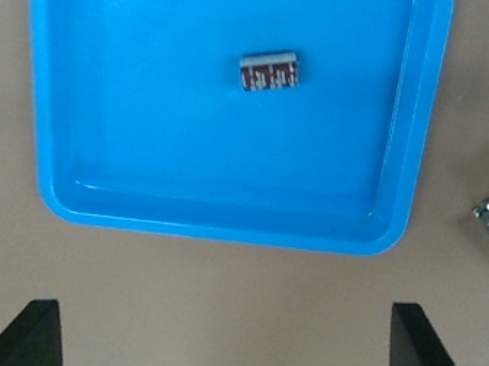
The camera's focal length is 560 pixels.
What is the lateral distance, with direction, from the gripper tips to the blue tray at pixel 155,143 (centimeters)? 8.6 centimeters to the left
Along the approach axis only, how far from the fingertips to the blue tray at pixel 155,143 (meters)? Roughly 0.352 meters
